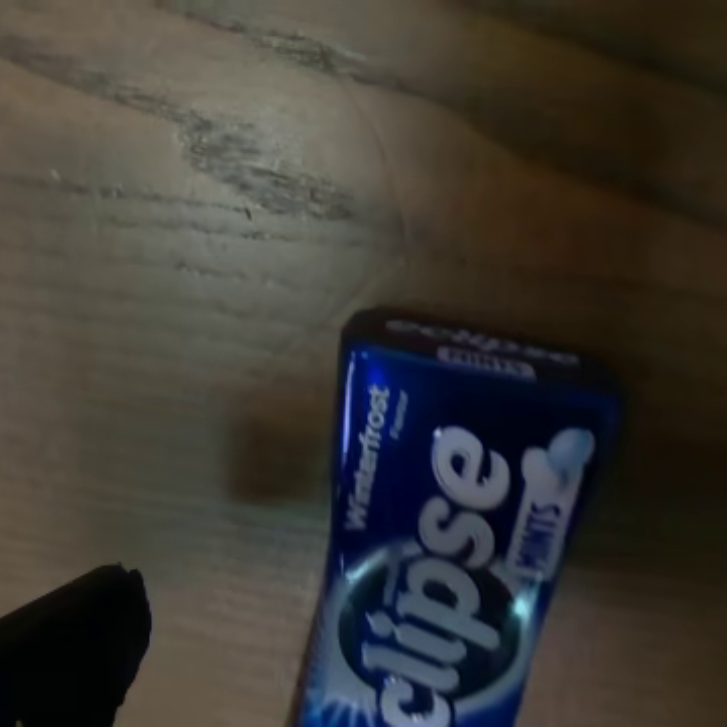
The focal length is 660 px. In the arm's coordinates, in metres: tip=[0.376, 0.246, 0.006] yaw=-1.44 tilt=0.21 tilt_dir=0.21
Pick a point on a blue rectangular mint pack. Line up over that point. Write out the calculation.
Blue rectangular mint pack: at (455, 546)
Spot straight below the gripper: (462, 572)
Offset right in the picture ≈ -0.001 m
Offset up in the picture ≈ 0.007 m
Picture right, in the arm's axes = (cos(yaw), sin(yaw)) = (cos(-1.44), sin(-1.44)) = (0.130, -0.991)
Picture up, in the arm's axes = (-sin(yaw), cos(yaw)) = (0.991, 0.130)
Move = offset right × picture right + offset up × picture up = -0.001 × (0.130, -0.991) + 0.007 × (0.991, 0.130) = (0.007, 0.002) m
New position = tip + move = (0.376, 0.246) + (0.007, 0.002) = (0.383, 0.248) m
Length of the move = √(0.007² + 0.002²) = 0.007 m
Lined up before moving (within 0.02 m)? 0.007 < 0.02, so yes
